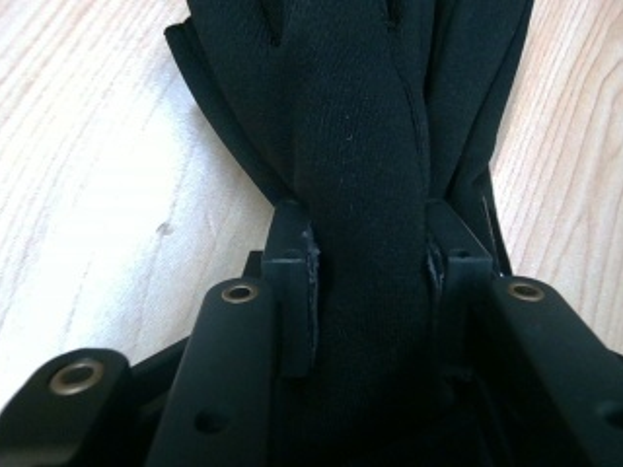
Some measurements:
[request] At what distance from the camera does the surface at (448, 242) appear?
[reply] roughly 8.5 cm
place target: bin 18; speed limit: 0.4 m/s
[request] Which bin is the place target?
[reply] Bin 18.
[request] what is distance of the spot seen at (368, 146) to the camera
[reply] roughly 8.7 cm
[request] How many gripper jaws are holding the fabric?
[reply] Two gripper jaws are holding it.
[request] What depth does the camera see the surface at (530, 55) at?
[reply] roughly 15.0 cm
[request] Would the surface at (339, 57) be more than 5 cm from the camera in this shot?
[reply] yes
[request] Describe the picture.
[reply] A black gripper is pinching a piece of dark, folded fabric above a light wood-grain surface.
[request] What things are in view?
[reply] Dark fabric, a black gripper with metal-ringed holes, and a light wood-grain surface are in view.
